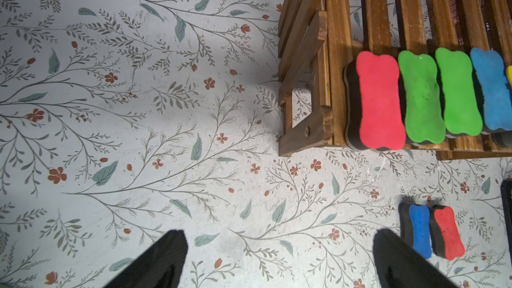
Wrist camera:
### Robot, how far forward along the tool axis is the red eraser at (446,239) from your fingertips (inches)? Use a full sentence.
In the pointing direction, the distance still to close between the jaws and the red eraser at (446,239) is 5.2 in.

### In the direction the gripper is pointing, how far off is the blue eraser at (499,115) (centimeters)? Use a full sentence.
Depth-wise, along the approach, the blue eraser at (499,115) lies in front of the fingers by 9.1 cm.

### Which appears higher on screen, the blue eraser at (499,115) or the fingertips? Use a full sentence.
The blue eraser at (499,115) is higher in the camera image.

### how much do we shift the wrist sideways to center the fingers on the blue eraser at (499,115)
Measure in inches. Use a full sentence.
The left-right offset of the blue eraser at (499,115) with respect to the end effector is 7.4 in right.

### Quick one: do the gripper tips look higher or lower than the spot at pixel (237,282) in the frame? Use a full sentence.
The gripper tips are higher in the frame.

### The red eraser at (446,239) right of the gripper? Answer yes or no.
yes

